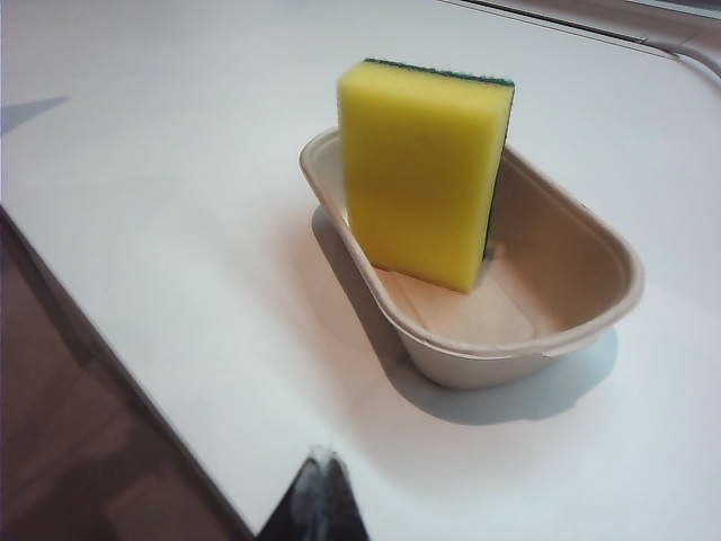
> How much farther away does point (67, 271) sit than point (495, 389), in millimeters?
66 millimetres
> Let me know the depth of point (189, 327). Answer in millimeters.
254 millimetres
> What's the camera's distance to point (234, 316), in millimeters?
258 millimetres
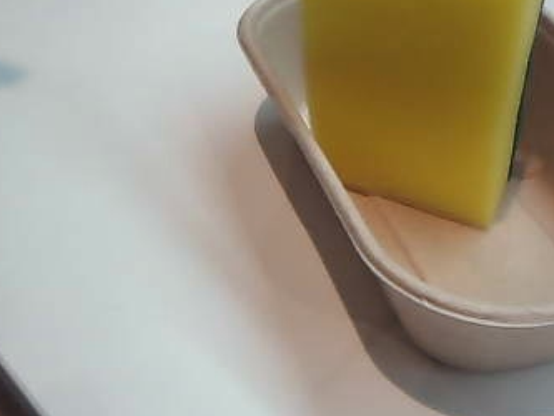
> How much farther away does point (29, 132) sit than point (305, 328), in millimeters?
86 millimetres
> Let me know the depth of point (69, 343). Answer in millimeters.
240 millimetres
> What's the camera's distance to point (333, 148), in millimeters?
269 millimetres
